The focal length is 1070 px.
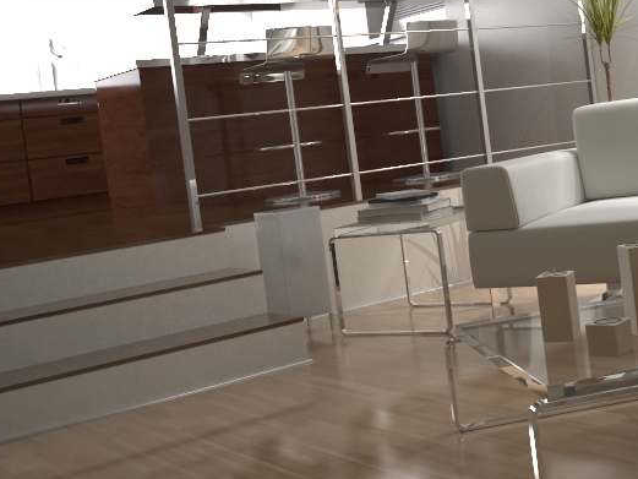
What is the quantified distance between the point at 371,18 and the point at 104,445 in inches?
184

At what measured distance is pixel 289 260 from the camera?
409cm

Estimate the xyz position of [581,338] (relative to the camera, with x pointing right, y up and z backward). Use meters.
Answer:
(0.54, -0.21, -2.20)

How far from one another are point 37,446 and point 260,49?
18.6 ft

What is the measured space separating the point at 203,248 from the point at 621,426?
1969mm

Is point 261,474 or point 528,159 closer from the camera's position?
point 261,474

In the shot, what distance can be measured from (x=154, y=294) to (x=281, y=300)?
25.4 inches

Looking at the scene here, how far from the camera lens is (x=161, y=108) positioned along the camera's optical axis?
218 inches

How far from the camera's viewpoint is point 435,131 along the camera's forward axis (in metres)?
6.42

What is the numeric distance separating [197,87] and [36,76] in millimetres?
2137

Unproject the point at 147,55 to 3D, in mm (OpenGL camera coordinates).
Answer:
(-1247, 1350, -7954)

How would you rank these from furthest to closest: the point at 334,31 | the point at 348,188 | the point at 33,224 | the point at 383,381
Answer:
the point at 33,224 > the point at 348,188 > the point at 334,31 > the point at 383,381

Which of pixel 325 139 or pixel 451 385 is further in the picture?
pixel 325 139

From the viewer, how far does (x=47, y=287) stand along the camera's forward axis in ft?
12.1

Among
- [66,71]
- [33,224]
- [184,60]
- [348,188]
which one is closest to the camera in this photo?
[184,60]

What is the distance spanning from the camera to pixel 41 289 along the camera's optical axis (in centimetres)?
370

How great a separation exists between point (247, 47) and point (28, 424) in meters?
5.57

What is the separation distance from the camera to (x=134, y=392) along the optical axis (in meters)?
3.33

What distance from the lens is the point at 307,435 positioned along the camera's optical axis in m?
2.73

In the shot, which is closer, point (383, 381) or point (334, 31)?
point (383, 381)

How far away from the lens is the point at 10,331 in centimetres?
340

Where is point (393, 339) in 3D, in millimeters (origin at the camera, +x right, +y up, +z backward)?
(265, -351, -3801)

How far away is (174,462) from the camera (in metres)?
2.68
